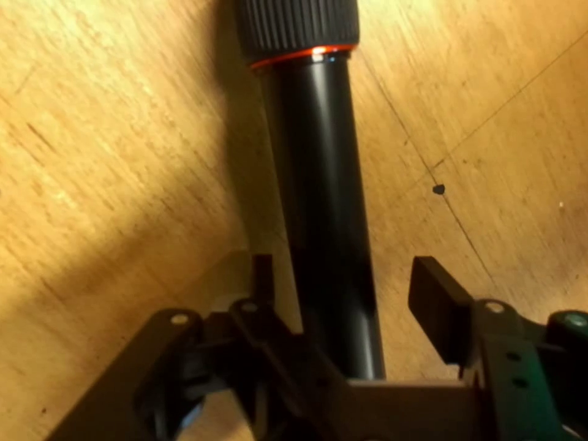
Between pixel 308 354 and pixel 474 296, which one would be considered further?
pixel 474 296

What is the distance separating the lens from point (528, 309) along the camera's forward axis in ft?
0.803

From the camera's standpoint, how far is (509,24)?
0.684 feet

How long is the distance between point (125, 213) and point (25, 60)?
58 millimetres

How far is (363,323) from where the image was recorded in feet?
0.524

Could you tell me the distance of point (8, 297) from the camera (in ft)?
0.489

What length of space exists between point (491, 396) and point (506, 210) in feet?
0.526

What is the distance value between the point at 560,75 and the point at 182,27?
0.590 feet

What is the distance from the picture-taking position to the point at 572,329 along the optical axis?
0.118 metres

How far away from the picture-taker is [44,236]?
150mm

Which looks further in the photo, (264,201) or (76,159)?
(264,201)

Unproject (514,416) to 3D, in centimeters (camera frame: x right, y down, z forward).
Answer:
(3.7, 3.3, 7.9)

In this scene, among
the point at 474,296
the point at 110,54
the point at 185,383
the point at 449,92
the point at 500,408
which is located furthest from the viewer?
the point at 474,296

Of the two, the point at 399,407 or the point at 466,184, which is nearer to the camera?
the point at 399,407

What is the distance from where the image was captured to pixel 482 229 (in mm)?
223

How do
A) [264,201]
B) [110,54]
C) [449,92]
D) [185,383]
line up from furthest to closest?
[449,92] > [264,201] > [110,54] > [185,383]

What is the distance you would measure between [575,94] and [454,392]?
0.195m

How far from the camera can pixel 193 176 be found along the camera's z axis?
166 millimetres

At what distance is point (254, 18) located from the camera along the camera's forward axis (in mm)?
135

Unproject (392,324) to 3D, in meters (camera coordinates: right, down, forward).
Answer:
(0.045, 0.049, 0.213)

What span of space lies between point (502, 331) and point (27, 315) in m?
0.150

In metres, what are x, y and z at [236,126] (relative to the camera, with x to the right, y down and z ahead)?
(-0.022, -0.036, 0.170)

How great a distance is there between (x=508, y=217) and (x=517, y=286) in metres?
0.038
